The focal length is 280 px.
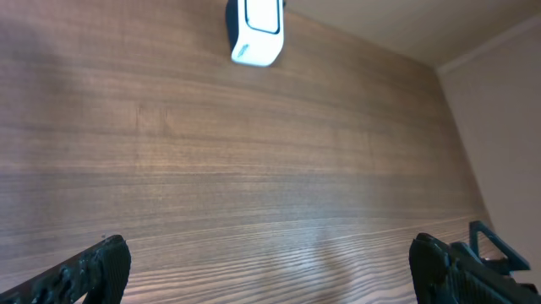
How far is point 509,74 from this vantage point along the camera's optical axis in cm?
76.6

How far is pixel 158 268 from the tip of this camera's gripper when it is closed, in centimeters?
29.4

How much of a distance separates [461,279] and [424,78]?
953 millimetres

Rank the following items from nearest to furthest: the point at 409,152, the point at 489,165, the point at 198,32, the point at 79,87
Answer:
the point at 79,87 → the point at 198,32 → the point at 409,152 → the point at 489,165

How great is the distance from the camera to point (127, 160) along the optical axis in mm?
355

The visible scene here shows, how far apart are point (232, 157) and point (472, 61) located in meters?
0.843

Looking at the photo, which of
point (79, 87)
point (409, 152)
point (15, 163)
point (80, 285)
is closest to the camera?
point (80, 285)

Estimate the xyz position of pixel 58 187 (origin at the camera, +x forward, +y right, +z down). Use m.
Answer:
(0.309, -0.243, 0.040)

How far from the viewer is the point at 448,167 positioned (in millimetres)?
768

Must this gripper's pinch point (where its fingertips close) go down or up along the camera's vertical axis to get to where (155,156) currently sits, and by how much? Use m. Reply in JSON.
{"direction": "up", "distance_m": 0.028}

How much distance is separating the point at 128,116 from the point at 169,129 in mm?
55

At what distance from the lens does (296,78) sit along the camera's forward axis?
0.569 metres

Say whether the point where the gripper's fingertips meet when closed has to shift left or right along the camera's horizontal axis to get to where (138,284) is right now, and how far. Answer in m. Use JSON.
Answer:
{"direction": "left", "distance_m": 0.155}

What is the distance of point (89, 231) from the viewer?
31.0 centimetres

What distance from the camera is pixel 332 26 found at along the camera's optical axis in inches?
27.48

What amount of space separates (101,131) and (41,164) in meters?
0.072

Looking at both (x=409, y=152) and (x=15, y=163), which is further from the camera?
(x=409, y=152)

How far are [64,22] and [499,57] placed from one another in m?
1.029

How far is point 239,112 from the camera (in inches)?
18.44

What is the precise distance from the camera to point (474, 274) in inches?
2.72

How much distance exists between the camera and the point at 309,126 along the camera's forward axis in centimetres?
54.3

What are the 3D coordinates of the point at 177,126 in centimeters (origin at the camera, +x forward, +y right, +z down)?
(40.5, -13.9, -3.9)

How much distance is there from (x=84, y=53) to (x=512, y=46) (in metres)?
1.016

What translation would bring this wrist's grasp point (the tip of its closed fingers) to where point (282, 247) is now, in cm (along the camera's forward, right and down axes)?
(33.0, 1.7, 11.4)

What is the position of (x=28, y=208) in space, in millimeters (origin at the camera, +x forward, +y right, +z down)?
(291, -261, 60)

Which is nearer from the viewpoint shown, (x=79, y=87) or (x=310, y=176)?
(x=79, y=87)

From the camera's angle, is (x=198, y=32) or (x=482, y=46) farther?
(x=482, y=46)
